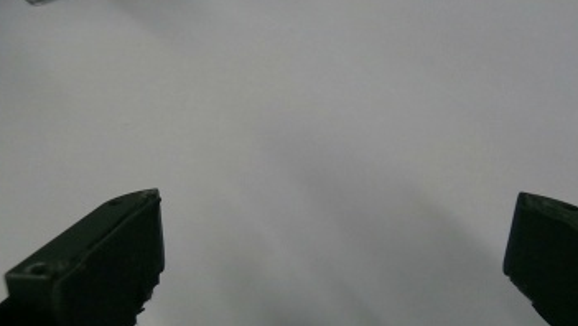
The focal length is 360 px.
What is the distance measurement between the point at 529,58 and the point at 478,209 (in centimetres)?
12.7

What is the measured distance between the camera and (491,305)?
5.39 inches

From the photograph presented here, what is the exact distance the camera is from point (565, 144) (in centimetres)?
18.3

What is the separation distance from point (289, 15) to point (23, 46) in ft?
0.604

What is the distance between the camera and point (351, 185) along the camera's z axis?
17.3 centimetres

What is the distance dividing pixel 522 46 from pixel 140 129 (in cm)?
24.5

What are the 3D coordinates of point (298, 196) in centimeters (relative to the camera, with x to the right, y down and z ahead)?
(0.5, 1.6, 17.1)

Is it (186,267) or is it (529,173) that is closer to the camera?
(186,267)

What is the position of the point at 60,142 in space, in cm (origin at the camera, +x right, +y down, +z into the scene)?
(-12.5, -1.1, 19.8)

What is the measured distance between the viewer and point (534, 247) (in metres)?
0.078

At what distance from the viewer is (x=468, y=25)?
248mm

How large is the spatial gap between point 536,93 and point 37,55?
0.318 m

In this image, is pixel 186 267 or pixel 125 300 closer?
pixel 125 300

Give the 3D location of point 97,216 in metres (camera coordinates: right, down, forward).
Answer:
(-0.040, 0.011, 0.076)

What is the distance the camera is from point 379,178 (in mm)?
175

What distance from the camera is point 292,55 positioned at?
0.772ft

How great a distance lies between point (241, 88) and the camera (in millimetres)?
218

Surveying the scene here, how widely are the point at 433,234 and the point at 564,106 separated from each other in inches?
4.72

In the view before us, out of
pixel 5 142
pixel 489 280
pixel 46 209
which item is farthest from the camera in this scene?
pixel 5 142

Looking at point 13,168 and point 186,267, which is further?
point 13,168

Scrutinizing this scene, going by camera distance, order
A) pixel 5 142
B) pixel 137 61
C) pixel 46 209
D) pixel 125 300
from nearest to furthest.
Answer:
1. pixel 125 300
2. pixel 46 209
3. pixel 5 142
4. pixel 137 61

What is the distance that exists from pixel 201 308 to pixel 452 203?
0.120 m

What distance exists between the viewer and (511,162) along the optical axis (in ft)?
0.582
